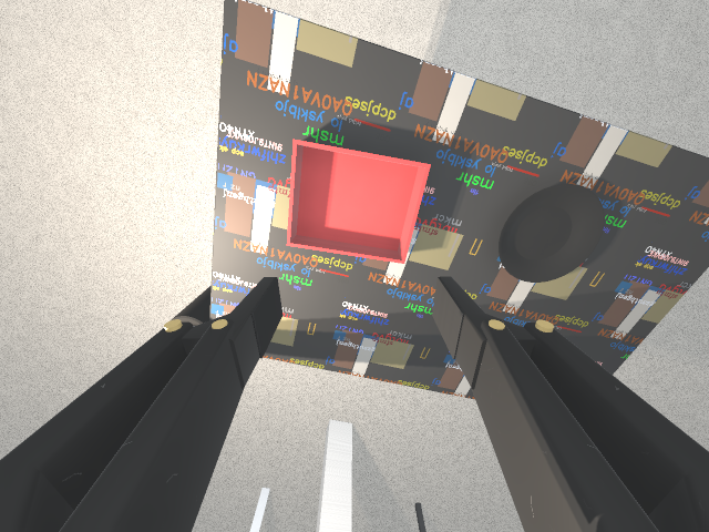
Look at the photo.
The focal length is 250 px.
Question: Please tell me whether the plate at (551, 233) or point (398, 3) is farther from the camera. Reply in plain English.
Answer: It's point (398, 3).

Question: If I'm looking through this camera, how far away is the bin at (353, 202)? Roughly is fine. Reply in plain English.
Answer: Depth: 0.42 m.

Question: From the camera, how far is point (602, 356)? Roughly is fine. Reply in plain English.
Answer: Close to 0.56 m.

